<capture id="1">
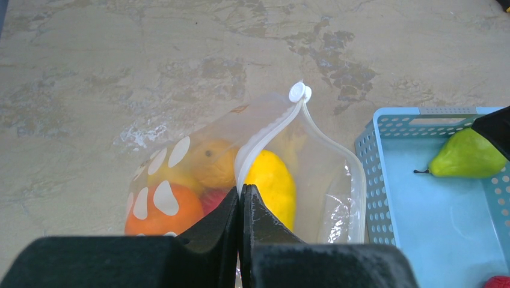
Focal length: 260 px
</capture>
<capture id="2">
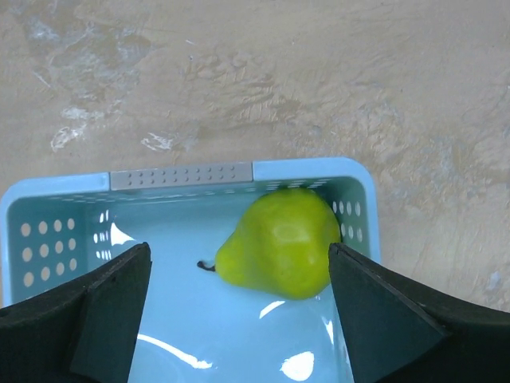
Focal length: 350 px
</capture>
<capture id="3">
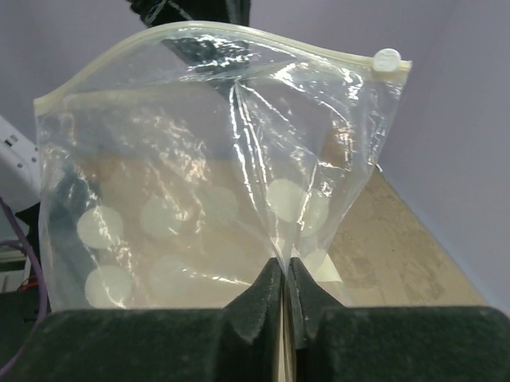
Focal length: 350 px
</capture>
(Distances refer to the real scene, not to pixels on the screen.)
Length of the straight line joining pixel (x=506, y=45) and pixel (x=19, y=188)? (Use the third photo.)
The vector from pixel (x=506, y=45) to pixel (x=19, y=188) has a length of 86 centimeters.

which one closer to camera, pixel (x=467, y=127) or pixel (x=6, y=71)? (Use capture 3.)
Depth-wise, of pixel (x=467, y=127) and pixel (x=6, y=71), the nearer is pixel (x=6, y=71).

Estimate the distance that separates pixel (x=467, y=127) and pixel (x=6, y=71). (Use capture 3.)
Going straight from pixel (x=467, y=127) to pixel (x=6, y=71) covers 90 centimeters.

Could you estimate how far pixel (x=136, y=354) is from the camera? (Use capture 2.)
The z-distance from the camera to pixel (x=136, y=354) is 27 centimeters.

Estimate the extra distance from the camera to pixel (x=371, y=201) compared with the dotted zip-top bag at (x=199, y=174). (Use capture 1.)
The depth gap between the dotted zip-top bag at (x=199, y=174) and the farther pixel (x=371, y=201) is 7 centimeters.

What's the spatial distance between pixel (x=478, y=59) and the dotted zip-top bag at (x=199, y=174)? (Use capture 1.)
In the real scene, pixel (x=478, y=59) and the dotted zip-top bag at (x=199, y=174) are separated by 54 centimeters, point to point.

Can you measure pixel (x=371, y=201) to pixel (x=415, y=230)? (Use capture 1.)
The segment joining pixel (x=371, y=201) and pixel (x=415, y=230) has a length of 9 centimeters.

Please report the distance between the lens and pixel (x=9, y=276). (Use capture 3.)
The z-distance from the camera to pixel (x=9, y=276) is 51 centimeters.

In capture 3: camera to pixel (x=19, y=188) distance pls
From the lens, pixel (x=19, y=188) is about 43 centimeters away.

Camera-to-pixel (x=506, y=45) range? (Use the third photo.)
The scene depth at pixel (x=506, y=45) is 65 centimeters.

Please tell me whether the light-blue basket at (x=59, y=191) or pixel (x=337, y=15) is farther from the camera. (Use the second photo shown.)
Of the light-blue basket at (x=59, y=191) and pixel (x=337, y=15), the camera is farther from pixel (x=337, y=15).

